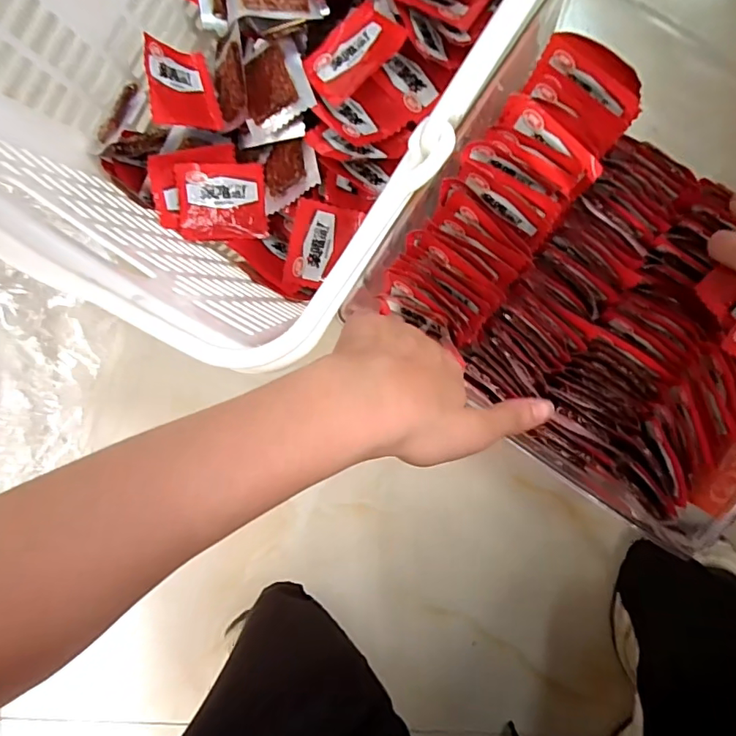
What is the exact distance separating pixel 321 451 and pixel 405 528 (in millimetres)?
292

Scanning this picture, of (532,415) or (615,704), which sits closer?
(532,415)

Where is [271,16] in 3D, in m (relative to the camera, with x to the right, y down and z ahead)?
(-0.071, -0.259, 0.376)

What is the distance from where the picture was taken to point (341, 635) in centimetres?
39.2

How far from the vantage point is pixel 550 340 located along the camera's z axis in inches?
15.21

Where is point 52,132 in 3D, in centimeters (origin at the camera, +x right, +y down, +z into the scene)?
(-23.1, -17.3, 37.4)

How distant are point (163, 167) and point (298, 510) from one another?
1.018ft

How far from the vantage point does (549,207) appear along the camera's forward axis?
0.345 meters

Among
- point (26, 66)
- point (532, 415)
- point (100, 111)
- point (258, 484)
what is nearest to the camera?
point (258, 484)

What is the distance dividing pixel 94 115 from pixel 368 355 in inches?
13.02

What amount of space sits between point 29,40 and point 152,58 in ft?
0.243

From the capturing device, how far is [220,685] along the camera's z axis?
268 millimetres

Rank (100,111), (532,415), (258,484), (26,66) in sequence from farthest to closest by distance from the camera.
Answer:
(100,111), (26,66), (532,415), (258,484)

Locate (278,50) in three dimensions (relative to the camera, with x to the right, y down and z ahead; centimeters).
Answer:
(-6.8, -24.0, 38.5)

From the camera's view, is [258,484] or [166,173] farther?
[166,173]

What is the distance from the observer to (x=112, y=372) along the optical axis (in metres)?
0.495

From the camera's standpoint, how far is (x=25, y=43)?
1.084ft

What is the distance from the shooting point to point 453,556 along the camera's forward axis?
46.4 centimetres

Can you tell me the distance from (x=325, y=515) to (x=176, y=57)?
1.296 feet

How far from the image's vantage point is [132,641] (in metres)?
0.640

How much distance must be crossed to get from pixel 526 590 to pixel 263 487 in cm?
34.5

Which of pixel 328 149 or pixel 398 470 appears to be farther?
pixel 398 470

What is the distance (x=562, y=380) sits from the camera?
39.1 centimetres
